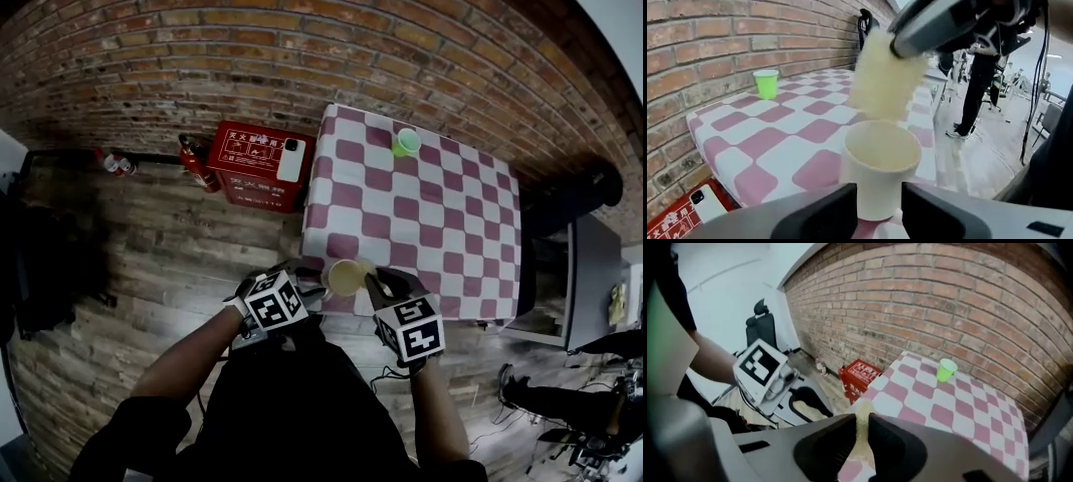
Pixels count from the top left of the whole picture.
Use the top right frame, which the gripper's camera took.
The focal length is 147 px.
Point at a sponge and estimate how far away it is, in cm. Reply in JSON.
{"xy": [883, 84], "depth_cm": 15.1}
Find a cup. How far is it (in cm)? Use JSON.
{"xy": [881, 157], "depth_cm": 19.6}
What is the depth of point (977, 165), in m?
1.450
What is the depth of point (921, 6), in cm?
14.7
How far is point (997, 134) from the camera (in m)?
2.247
